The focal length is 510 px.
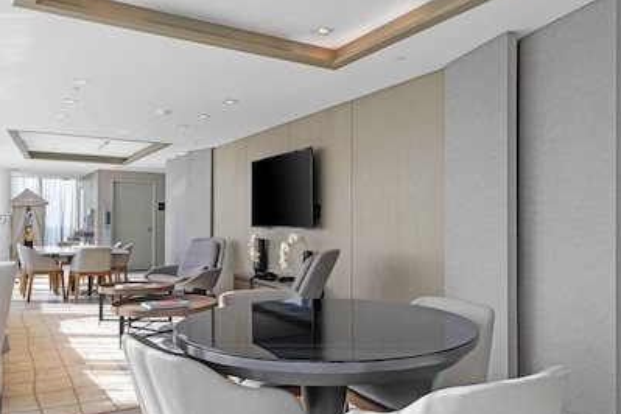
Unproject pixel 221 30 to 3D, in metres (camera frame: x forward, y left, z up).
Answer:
(3.68, 0.64, 1.26)

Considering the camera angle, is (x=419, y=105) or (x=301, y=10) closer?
(x=301, y=10)

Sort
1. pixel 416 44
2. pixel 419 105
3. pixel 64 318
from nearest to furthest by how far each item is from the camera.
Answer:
pixel 416 44, pixel 419 105, pixel 64 318

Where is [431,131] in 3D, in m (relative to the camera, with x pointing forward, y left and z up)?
(4.32, -1.02, 0.63)

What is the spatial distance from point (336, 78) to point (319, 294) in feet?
6.40

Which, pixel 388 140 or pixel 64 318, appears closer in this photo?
pixel 388 140

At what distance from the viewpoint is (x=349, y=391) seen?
2.25 metres

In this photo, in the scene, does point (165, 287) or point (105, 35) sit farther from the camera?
point (165, 287)

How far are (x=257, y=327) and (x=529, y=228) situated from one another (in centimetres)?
219

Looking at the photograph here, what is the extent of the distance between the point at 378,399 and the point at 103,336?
3984 millimetres

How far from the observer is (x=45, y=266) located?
309 inches

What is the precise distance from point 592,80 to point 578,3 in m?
0.45

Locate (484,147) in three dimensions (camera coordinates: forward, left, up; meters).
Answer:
(3.58, -1.22, 0.42)

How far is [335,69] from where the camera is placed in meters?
4.25

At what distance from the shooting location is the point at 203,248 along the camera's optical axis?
7.64 meters

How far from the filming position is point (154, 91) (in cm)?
499

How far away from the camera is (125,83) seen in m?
4.71

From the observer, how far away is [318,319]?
2.14m

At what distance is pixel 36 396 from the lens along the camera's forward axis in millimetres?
3434

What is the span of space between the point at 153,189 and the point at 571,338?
11.3 m

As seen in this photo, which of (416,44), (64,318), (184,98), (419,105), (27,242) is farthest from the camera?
(27,242)

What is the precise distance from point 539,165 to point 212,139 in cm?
545

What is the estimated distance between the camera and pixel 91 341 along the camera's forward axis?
5032mm
